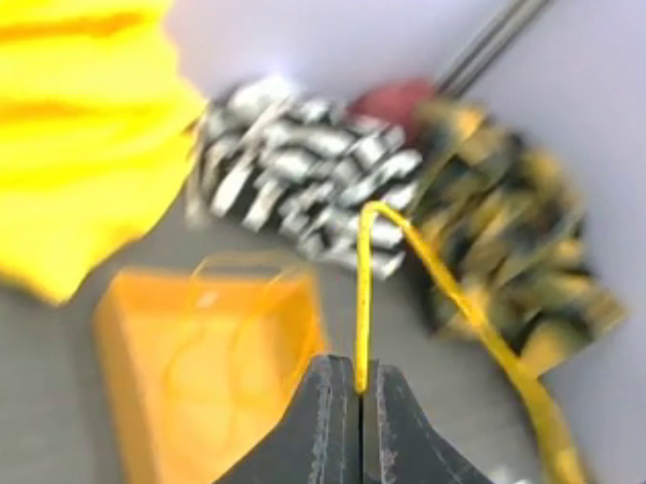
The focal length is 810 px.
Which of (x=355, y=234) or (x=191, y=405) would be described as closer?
(x=191, y=405)

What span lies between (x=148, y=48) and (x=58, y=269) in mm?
218

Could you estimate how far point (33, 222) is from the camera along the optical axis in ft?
2.089

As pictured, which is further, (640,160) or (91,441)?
(640,160)

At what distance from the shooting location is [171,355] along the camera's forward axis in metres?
0.691

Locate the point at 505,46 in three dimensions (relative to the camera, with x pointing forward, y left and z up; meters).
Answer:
(0.962, -0.219, 0.234)

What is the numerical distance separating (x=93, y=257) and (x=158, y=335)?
8.6 cm

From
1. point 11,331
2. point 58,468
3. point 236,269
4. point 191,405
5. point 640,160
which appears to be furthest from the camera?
point 640,160

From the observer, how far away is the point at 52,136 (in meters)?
0.658

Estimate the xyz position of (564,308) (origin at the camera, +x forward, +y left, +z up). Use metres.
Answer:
(0.850, -0.260, -0.072)

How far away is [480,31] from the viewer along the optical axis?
0.964 m

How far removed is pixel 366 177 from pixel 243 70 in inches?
7.05

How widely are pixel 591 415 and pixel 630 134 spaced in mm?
315

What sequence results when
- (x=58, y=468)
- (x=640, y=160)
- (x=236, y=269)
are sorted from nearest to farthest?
1. (x=58, y=468)
2. (x=236, y=269)
3. (x=640, y=160)

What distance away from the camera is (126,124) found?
702 mm

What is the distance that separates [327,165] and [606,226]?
318mm

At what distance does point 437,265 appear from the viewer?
855 millimetres

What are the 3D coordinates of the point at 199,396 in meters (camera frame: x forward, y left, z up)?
(0.682, 0.103, -0.131)

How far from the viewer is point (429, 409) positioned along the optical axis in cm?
81.5

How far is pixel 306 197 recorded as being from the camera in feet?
2.631

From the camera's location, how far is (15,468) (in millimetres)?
569

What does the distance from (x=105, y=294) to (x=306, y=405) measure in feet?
1.810

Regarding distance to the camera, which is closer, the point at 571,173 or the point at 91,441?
the point at 91,441
